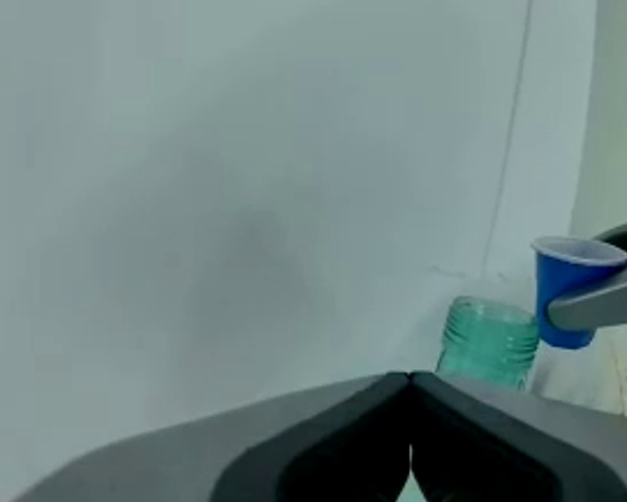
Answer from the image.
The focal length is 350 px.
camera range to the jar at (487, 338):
7.7 inches
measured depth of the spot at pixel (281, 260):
13.3 inches
